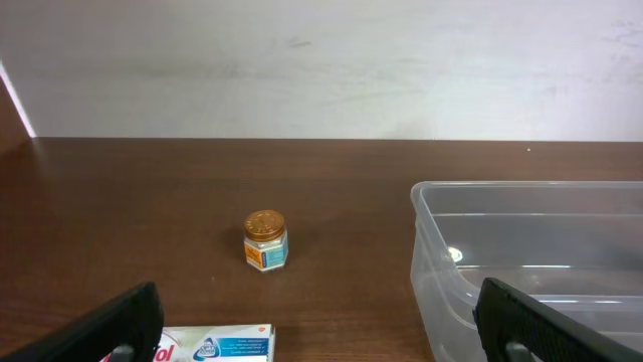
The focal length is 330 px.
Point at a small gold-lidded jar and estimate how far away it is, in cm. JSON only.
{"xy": [266, 232], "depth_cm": 31.9}
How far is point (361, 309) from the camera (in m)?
0.299
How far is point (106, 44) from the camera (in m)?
0.551
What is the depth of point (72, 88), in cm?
58.8
